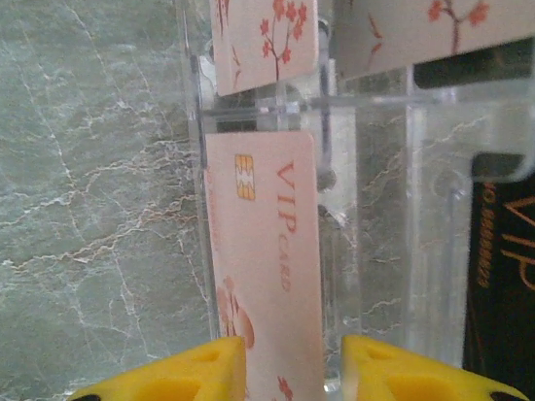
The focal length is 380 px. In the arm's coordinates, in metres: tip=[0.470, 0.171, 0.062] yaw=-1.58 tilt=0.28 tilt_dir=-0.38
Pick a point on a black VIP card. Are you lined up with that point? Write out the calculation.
Black VIP card: at (533, 280)
Where the gripper would land: (293, 352)
Gap right in the picture ≈ 0.042 m
Gap up in the picture ≈ 0.025 m
Picture right, in the arm's axes = (cos(yaw), sin(yaw)) = (cos(-1.58), sin(-1.58)) = (-0.009, -1.000)
Picture up, in the arm's axes = (-sin(yaw), cos(yaw)) = (1.000, -0.009)
Move = gap right × picture right + gap up × picture up = 0.042 × (-0.009, -1.000) + 0.025 × (1.000, -0.009) = (0.025, -0.042) m
New position = tip + move = (0.470, 0.171) + (0.025, -0.042) = (0.495, 0.129) m
Distance to move = √(0.025² + (-0.042)²) = 0.049 m
Lined up (within 0.02 m)? 0.049 ≥ 0.02, so no
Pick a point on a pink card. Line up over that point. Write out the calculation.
Pink card: at (261, 174)
Where the gripper would land: (293, 352)
Gap right in the picture ≈ -0.007 m
Gap up in the picture ≈ 0.043 m
Picture right, in the arm's axes = (cos(yaw), sin(yaw)) = (cos(-1.58), sin(-1.58)) = (-0.009, -1.000)
Picture up, in the arm's axes = (-sin(yaw), cos(yaw)) = (1.000, -0.009)
Move = gap right × picture right + gap up × picture up = -0.007 × (-0.009, -1.000) + 0.043 × (1.000, -0.009) = (0.043, 0.007) m
New position = tip + move = (0.470, 0.171) + (0.043, 0.007) = (0.513, 0.178) m
Distance to move = √(0.043² + 0.007²) = 0.044 m
Lined up to begin with (within 0.02 m)? 0.044 ≥ 0.02, so no
